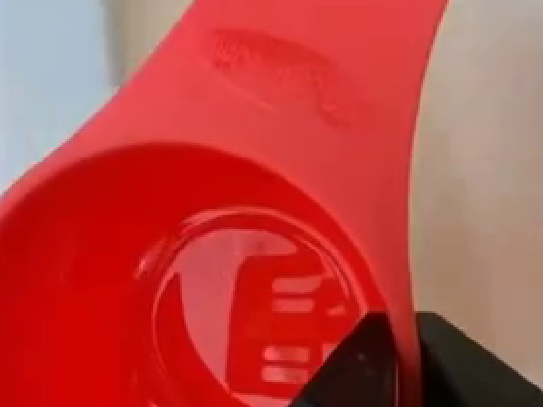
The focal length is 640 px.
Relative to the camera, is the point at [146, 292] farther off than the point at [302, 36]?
yep
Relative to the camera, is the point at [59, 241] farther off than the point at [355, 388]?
yep
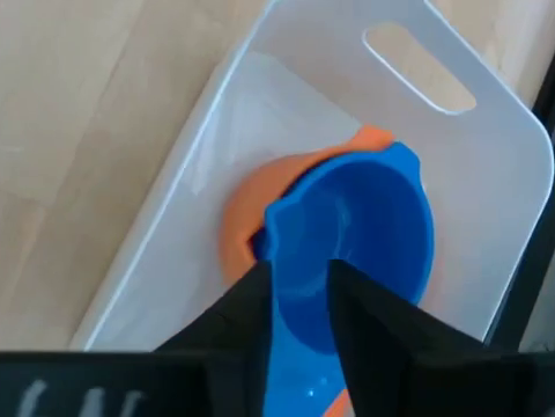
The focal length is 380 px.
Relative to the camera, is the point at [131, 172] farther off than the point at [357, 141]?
yep
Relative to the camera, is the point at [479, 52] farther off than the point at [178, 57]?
yep
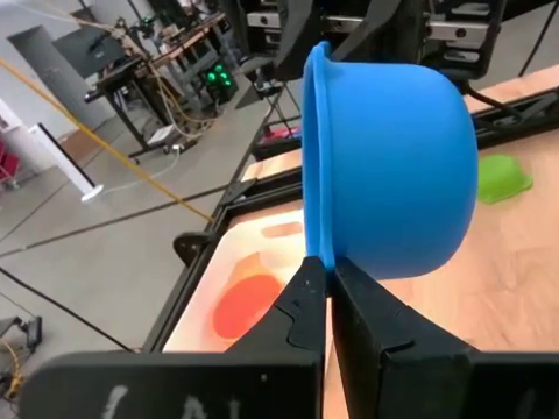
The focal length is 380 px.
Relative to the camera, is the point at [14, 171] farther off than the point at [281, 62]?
yep
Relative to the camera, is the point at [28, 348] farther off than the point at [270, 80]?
yep
